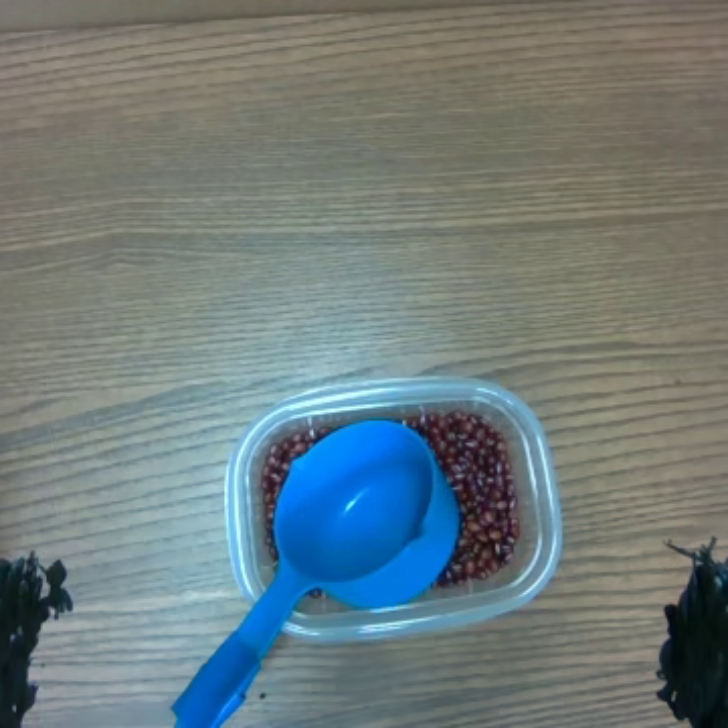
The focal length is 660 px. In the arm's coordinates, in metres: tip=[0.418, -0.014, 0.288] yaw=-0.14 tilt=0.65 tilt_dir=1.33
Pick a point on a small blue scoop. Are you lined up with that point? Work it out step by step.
Small blue scoop: at (367, 512)
Going straight down, the gripper lands at: (331, 536)
Gap right in the image ≈ 0.015 m
Gap up in the image ≈ 0.010 m
Image right, in the arm's axes = (cos(yaw), sin(yaw)) = (cos(-0.14), sin(-0.14)) = (0.990, -0.140)
Image up, in the arm's axes = (-sin(yaw), cos(yaw)) = (0.140, 0.990)
Move = gap right × image right + gap up × image up = 0.015 × (0.990, -0.140) + 0.010 × (0.140, 0.990) = (0.016, 0.008) m
Target = tip + move = (0.418, -0.014) + (0.016, 0.008) = (0.434, -0.006) m
Distance to move = √(0.016² + 0.008²) = 0.018 m
Lined up (within 0.02 m)? 0.018 < 0.02, so yes
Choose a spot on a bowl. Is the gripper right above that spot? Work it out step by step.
Bowl: at (340, 405)
Going straight down, the gripper lands at: (331, 536)
Gap right in the image ≈ 0.005 m
Gap up in the image ≈ 0.061 m
Image right, in the arm's axes = (cos(yaw), sin(yaw)) = (cos(-0.14), sin(-0.14)) = (0.990, -0.140)
Image up, in the arm's axes = (-sin(yaw), cos(yaw)) = (0.140, 0.990)
Move = gap right × image right + gap up × image up = 0.005 × (0.990, -0.140) + 0.061 × (0.140, 0.990) = (0.013, 0.060) m
Target = tip + move = (0.418, -0.014) + (0.013, 0.060) = (0.431, 0.046) m
Distance to move = √(0.013² + 0.060²) = 0.061 m
Lined up (within 0.02 m)? 0.061 ≥ 0.02, so no
